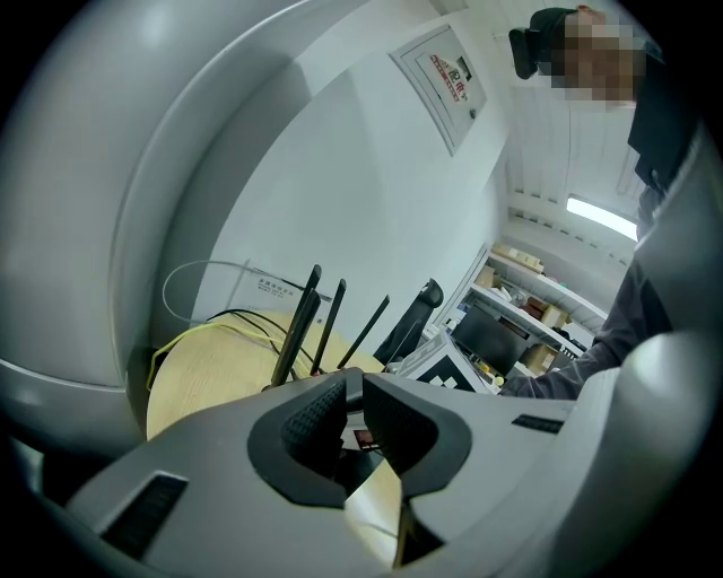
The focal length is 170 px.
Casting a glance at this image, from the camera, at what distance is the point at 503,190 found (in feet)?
4.882

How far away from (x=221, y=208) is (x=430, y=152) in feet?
2.406

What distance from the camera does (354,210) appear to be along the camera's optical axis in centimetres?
50.7

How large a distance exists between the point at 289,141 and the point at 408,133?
40.0 cm

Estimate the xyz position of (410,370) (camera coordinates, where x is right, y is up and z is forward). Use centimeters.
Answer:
(4.6, -7.3, 13.8)

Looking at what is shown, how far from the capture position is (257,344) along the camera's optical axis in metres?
0.314

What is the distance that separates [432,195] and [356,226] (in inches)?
15.40

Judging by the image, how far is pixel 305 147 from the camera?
347mm

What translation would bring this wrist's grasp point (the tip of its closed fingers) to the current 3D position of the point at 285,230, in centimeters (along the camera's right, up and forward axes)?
(-20.8, 20.8, 32.0)

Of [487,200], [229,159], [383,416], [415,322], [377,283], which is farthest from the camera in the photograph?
[487,200]

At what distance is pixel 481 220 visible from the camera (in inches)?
56.77

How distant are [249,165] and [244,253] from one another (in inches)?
8.83

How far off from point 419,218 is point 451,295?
1417 millimetres

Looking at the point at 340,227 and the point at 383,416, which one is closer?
the point at 383,416

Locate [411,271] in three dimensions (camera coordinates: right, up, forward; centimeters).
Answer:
(26.0, 8.0, 81.4)

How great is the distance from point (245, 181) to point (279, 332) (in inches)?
15.02

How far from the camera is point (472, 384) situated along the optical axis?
0.118m

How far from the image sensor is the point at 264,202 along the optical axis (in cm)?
36.9

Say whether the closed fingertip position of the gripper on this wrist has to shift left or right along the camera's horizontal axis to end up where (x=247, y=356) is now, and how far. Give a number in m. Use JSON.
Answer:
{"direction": "left", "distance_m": 0.214}

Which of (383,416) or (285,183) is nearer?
(383,416)

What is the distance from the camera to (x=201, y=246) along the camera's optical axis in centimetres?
35.4

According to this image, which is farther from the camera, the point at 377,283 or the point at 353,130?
the point at 377,283

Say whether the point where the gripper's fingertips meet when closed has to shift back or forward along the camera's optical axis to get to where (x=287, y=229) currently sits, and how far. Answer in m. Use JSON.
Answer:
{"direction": "forward", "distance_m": 0.321}

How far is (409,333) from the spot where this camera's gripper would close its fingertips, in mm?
1170

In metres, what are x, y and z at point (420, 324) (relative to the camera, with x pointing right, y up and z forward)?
(0.491, -0.293, 1.292)

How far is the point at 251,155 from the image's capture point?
0.315 meters

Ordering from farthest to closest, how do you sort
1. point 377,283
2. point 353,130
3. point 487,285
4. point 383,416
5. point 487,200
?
point 487,285 → point 487,200 → point 377,283 → point 353,130 → point 383,416
